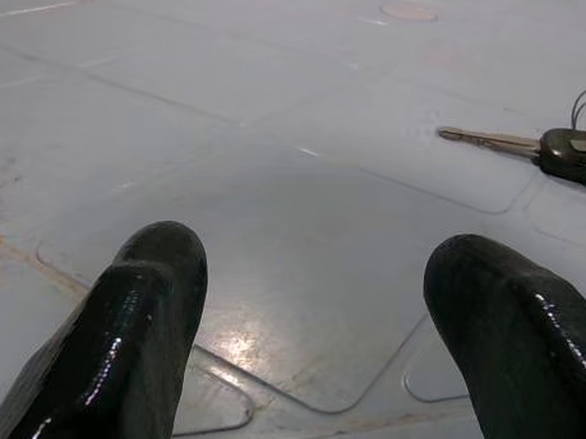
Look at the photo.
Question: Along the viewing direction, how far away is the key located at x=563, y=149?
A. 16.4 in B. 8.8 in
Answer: B

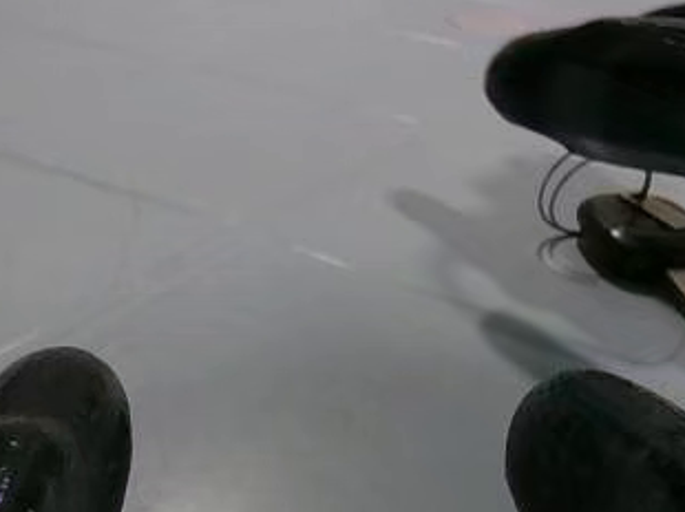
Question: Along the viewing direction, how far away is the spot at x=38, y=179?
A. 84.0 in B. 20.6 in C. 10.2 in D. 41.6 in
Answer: C

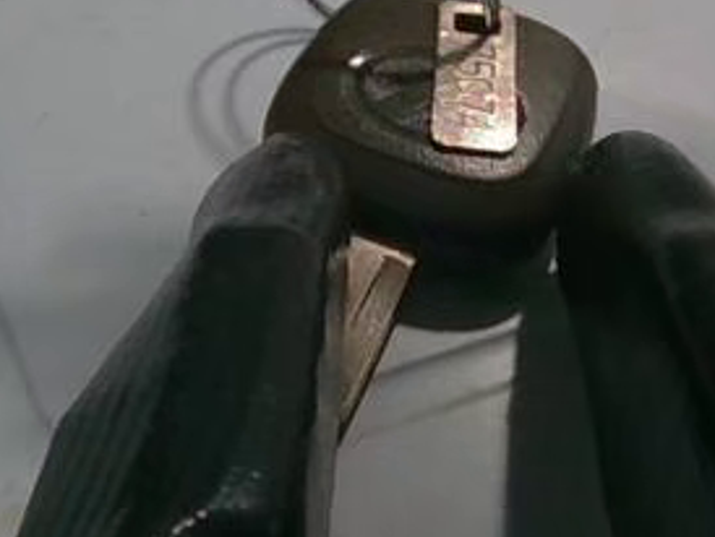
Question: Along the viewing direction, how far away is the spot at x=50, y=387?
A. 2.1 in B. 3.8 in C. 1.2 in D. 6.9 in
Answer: B

